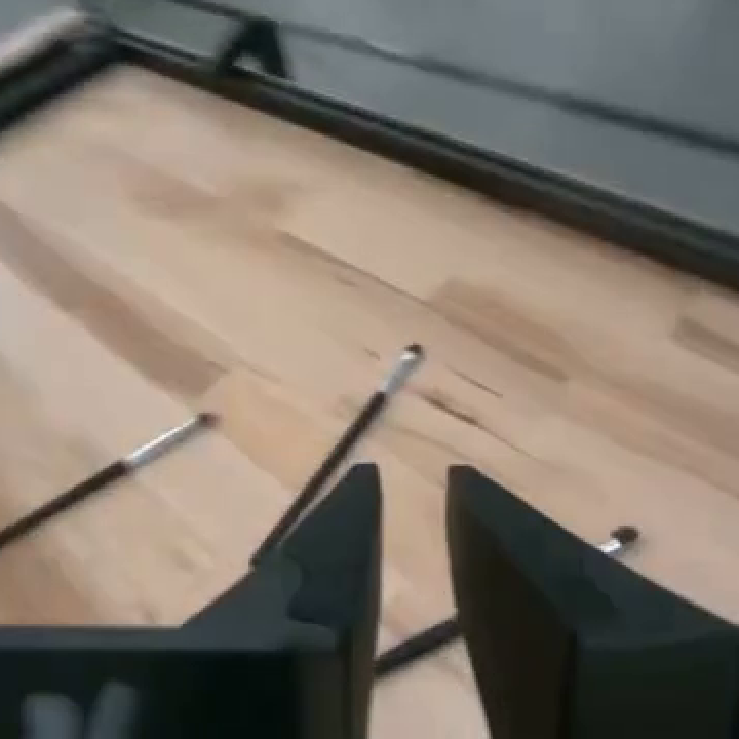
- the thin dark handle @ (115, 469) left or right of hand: left
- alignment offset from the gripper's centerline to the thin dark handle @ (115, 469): left by 5.0in / down by 4.2in
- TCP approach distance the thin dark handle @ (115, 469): 7.9in
